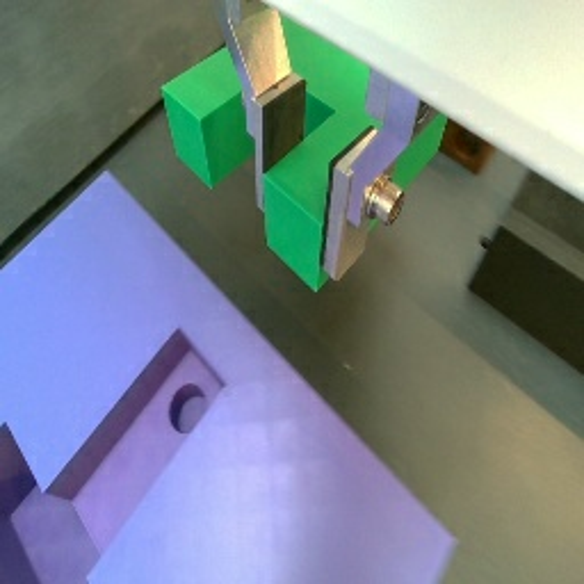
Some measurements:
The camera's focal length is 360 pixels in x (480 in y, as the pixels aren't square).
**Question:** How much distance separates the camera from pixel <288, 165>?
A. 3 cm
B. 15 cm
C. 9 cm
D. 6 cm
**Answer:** B

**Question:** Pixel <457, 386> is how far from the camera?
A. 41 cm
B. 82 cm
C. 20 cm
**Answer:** C

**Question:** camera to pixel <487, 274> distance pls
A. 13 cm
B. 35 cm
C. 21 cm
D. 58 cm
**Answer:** C

